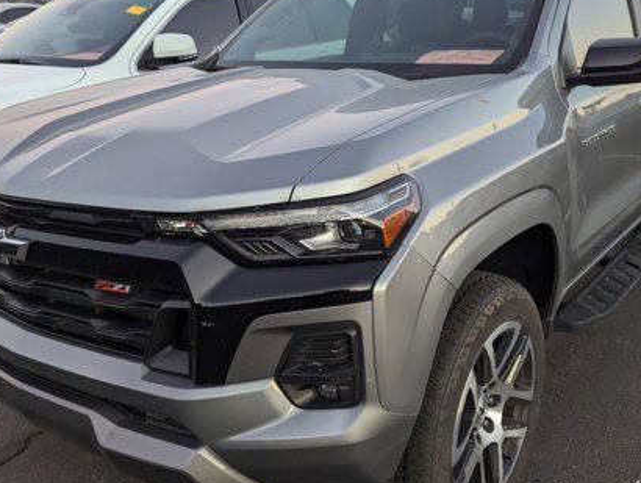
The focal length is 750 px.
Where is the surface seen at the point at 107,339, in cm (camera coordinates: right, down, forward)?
(-57, 26, 203)

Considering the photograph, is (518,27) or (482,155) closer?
(482,155)

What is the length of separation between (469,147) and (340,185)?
0.55 metres

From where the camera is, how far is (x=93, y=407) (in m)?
2.05

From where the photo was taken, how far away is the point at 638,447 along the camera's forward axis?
291 cm

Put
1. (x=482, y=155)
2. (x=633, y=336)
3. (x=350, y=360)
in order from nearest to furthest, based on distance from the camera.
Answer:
(x=350, y=360) → (x=482, y=155) → (x=633, y=336)

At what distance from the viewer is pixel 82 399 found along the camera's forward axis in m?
2.08

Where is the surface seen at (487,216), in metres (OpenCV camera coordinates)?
(0.48, -0.07, 2.15)

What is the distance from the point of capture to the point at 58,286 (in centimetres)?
210

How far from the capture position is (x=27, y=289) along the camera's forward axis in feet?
7.18

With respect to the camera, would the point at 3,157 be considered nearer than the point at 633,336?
Yes

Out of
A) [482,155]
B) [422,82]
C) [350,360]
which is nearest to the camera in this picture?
[350,360]

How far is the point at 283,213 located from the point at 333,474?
2.12ft

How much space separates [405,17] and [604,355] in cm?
192

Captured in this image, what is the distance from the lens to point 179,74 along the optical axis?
332 cm

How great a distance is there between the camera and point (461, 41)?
2957mm

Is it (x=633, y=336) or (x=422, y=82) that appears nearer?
(x=422, y=82)

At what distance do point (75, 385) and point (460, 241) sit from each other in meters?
1.11

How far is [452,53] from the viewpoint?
9.41ft

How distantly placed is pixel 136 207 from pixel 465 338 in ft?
3.16

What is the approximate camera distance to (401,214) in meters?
1.87

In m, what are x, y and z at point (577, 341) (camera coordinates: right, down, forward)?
(1.34, 0.52, 3.87)

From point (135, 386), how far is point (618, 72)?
204cm
